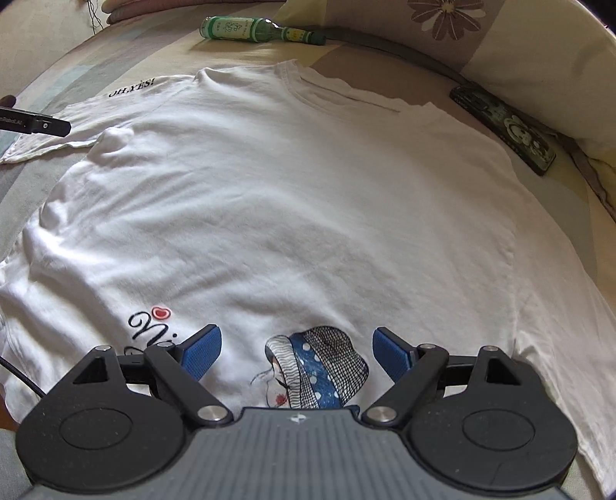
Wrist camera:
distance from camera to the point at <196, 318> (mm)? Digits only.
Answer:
174
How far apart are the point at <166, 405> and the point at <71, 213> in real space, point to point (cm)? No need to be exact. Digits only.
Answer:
27
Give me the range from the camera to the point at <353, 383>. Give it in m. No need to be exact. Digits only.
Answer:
0.15
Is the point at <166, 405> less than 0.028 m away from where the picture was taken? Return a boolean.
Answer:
False
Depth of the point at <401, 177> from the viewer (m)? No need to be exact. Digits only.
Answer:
0.22
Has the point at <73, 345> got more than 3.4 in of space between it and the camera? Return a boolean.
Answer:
True
